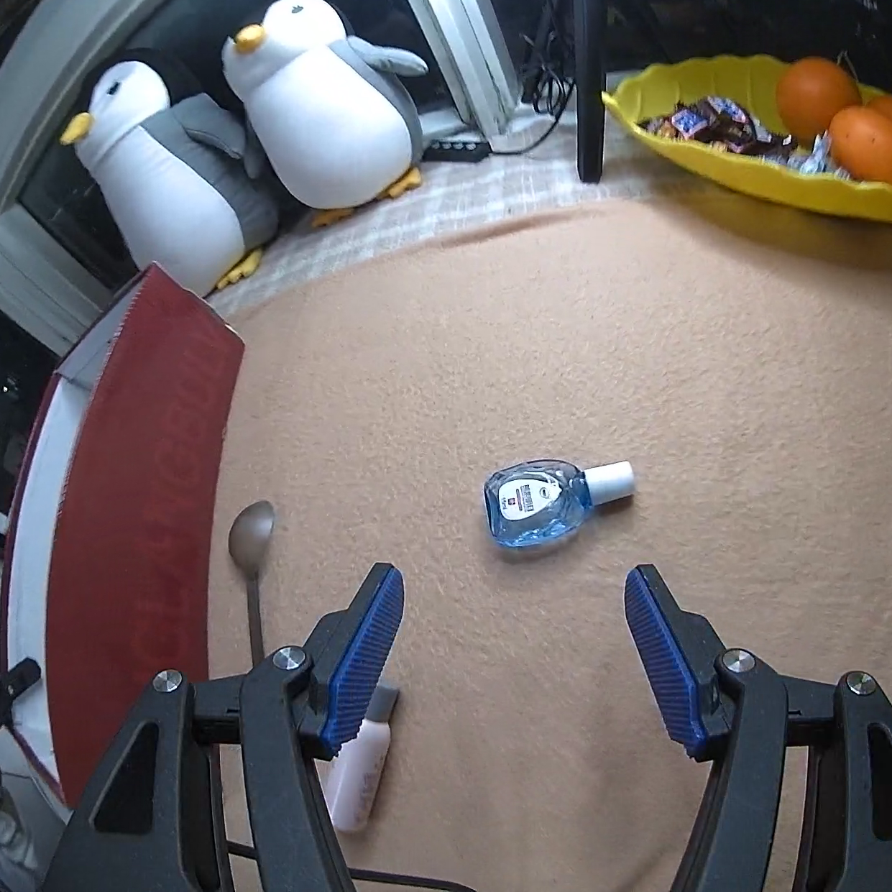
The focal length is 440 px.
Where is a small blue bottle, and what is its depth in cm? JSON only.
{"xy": [536, 501], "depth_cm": 16.0}
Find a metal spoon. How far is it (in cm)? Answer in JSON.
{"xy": [249, 540], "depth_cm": 20.2}
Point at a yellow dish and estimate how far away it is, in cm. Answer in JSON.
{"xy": [647, 95], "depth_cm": 22.8}
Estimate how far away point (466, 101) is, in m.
0.302
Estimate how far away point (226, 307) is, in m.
0.328
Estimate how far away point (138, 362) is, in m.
0.182
